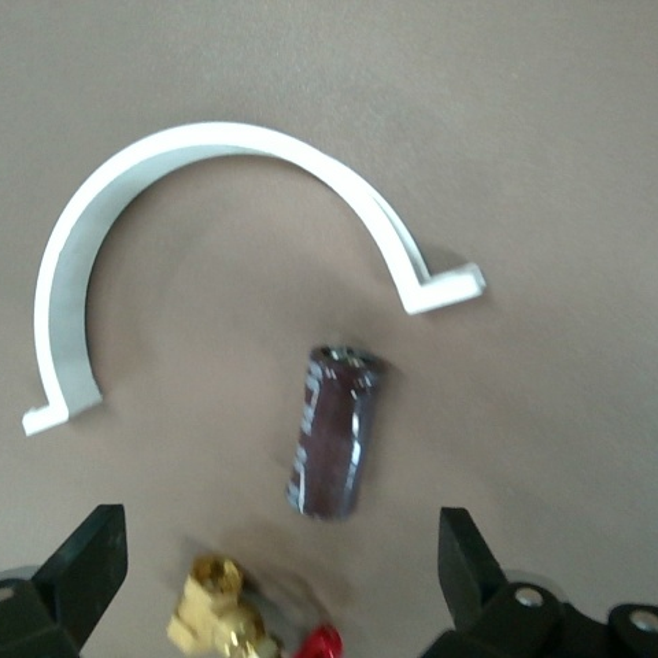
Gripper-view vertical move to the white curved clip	up
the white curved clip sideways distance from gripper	left: 5.8 cm
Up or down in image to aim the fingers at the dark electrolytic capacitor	up
